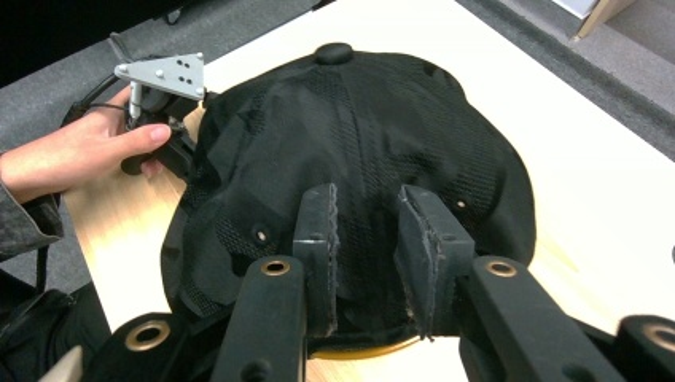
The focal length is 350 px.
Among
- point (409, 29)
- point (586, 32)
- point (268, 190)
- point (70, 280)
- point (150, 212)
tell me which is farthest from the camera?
point (586, 32)

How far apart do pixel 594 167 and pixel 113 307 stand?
0.56m

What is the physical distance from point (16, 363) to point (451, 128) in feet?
1.70

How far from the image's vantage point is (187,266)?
142 millimetres

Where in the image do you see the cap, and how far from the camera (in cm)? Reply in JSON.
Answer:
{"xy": [358, 120], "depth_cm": 11.8}

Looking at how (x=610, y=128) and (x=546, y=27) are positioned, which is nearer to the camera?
(x=610, y=128)

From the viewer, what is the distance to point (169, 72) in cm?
30.5

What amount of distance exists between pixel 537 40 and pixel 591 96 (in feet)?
1.00

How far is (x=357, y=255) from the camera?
0.391ft

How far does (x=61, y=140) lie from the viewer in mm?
317

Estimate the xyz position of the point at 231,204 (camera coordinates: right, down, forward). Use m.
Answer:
(-0.038, 0.005, 0.127)

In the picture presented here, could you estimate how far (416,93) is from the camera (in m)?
0.13

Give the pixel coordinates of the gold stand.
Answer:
(374, 350)

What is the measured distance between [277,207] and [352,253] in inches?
1.18

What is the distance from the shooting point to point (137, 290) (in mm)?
362

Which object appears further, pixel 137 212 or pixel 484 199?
pixel 137 212

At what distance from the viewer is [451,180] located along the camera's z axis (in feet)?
0.41

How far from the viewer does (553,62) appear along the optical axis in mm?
1273

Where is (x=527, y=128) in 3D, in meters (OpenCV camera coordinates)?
(0.240, -0.079, 0.434)
